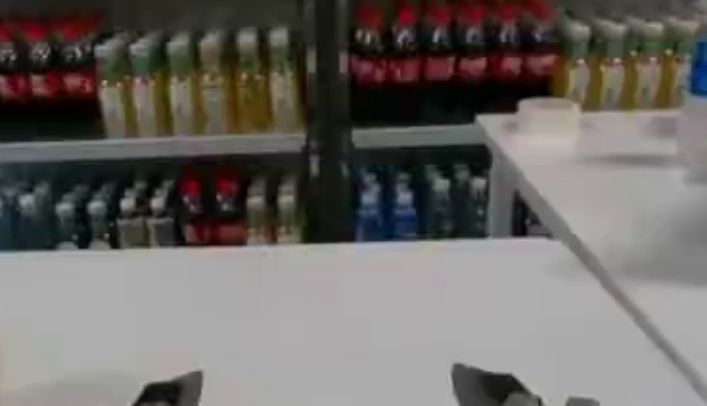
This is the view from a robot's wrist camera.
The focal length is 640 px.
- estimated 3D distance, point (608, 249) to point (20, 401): 53.2 cm
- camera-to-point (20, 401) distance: 39.9 cm
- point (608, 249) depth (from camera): 63.3 cm
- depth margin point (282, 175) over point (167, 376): 115.1 cm
